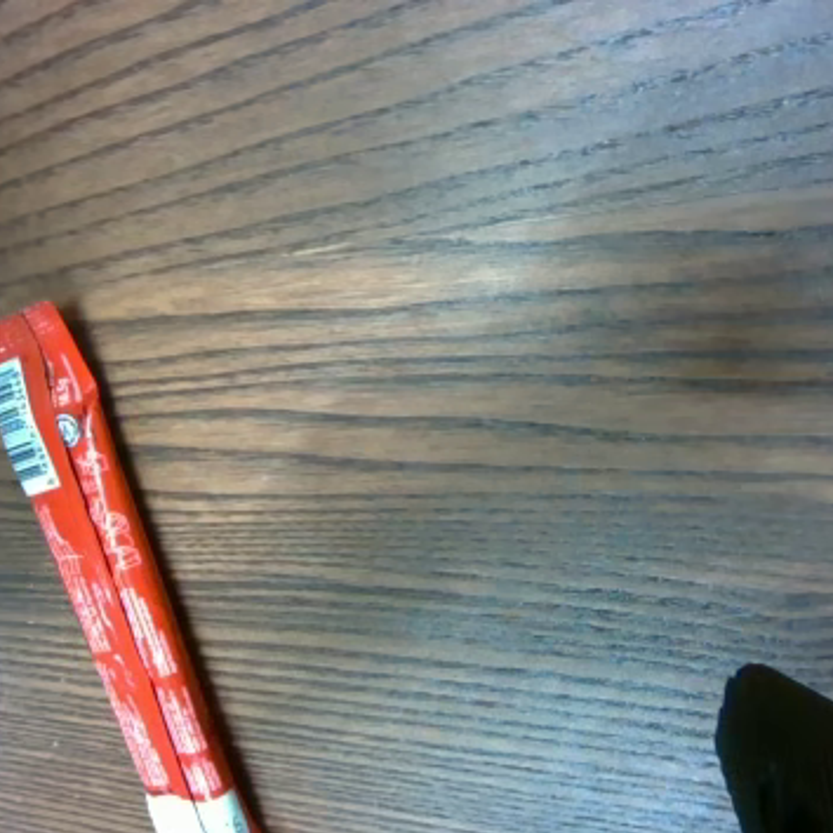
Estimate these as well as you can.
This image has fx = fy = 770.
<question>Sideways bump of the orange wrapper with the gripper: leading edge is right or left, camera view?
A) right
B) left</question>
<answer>B</answer>
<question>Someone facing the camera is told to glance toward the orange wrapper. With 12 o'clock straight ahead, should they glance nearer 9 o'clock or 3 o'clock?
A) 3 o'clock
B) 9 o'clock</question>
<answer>A</answer>
